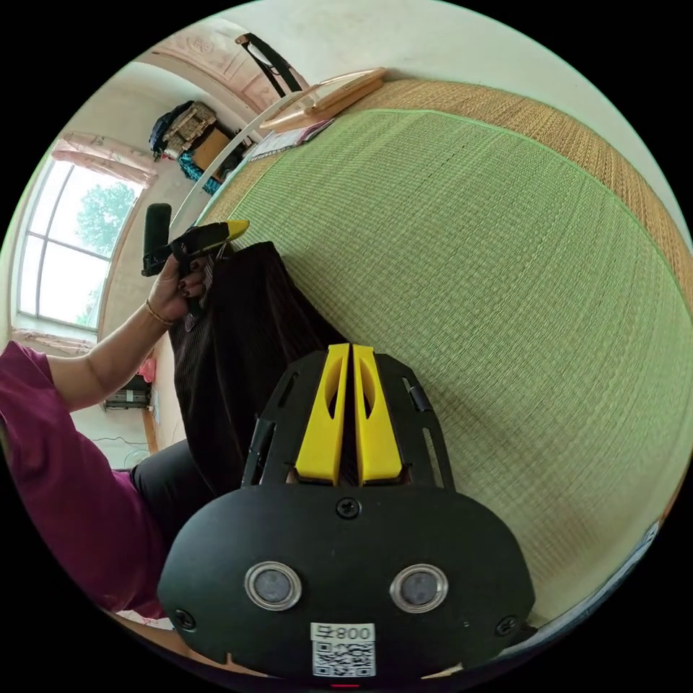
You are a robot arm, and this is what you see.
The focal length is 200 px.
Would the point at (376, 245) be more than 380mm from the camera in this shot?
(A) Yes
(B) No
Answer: (B) No
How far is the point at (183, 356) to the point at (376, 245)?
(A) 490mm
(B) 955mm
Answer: (A) 490mm
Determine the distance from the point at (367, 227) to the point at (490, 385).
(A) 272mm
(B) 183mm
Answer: (A) 272mm
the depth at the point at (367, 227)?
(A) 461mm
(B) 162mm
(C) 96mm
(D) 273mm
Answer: (D) 273mm
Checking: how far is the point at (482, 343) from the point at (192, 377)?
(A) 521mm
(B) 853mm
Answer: (A) 521mm
